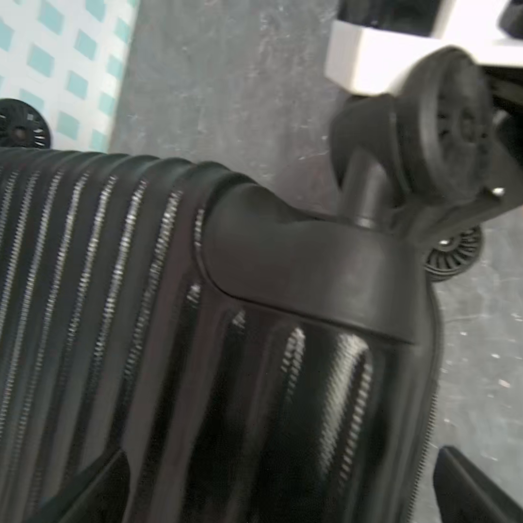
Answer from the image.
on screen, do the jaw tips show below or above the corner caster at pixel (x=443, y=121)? Below
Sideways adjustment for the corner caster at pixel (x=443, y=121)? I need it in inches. Right by 2.2 in
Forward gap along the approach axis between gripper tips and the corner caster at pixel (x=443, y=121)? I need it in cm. About 5.8 cm
